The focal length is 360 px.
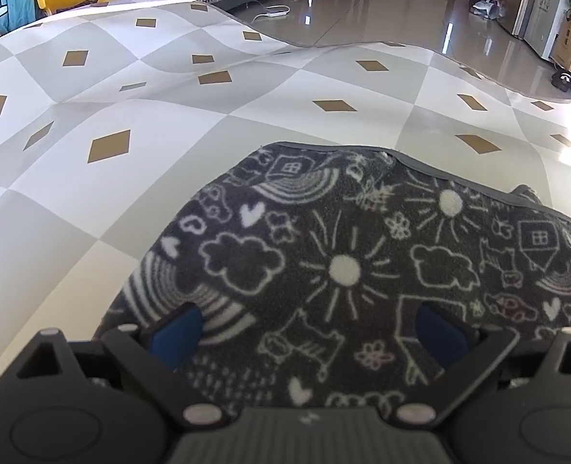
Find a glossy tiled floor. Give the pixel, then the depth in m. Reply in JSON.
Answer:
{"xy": [398, 11], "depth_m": 2.111}

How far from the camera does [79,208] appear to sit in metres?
0.262

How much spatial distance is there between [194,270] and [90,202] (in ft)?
0.536

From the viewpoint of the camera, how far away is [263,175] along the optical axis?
7.55 inches

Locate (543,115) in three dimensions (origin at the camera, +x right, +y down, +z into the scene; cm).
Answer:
(47.7, -21.6, 52.0)

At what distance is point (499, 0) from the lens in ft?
7.708

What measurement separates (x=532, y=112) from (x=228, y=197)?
0.621m

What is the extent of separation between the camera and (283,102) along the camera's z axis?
398 millimetres

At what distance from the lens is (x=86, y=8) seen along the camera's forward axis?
0.608m

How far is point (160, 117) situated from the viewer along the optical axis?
35.6 cm

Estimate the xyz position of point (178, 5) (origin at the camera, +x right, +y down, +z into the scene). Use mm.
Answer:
(-271, -548, 728)

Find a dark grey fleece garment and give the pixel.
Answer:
(350, 267)

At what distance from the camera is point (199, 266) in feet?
0.542

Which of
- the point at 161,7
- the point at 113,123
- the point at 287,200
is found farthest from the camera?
the point at 161,7

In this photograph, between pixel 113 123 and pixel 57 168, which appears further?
pixel 113 123

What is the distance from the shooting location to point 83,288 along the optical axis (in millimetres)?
212

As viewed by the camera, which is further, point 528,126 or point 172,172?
point 528,126

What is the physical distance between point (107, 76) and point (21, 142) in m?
0.221

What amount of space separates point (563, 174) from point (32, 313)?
0.517 metres

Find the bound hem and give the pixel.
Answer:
[335, 151]

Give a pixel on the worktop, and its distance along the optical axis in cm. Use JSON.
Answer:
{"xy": [59, 142], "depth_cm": 33.6}
